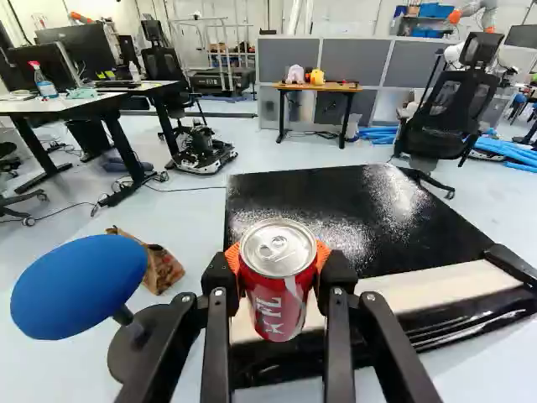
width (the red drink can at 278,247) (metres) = 0.050
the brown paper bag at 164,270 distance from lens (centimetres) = 102.8
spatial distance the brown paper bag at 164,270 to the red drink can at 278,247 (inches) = 43.1
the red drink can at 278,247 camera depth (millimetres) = 143
